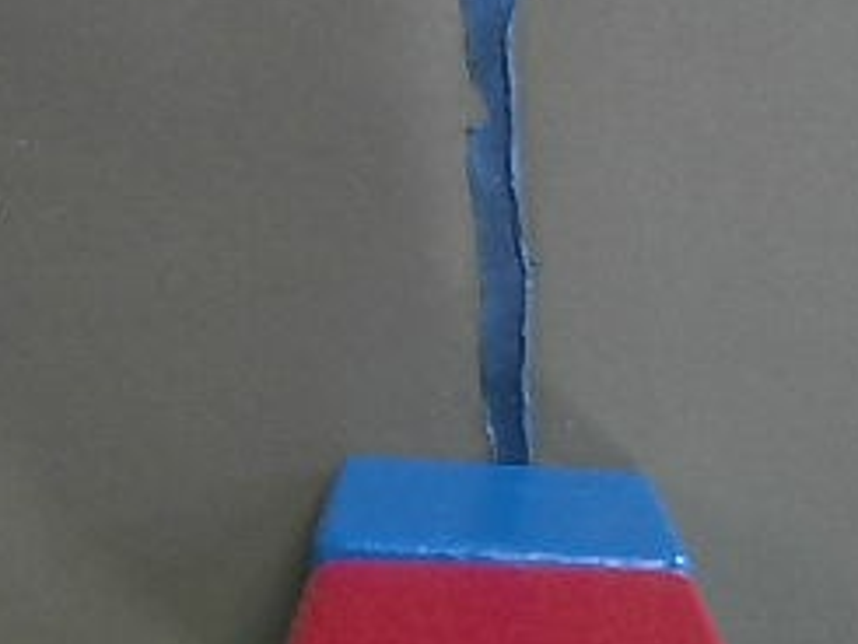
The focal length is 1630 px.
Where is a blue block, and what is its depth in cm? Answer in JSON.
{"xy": [400, 505], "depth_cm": 23.1}
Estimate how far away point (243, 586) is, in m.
0.261
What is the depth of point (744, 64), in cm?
25.7
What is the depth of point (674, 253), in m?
0.259
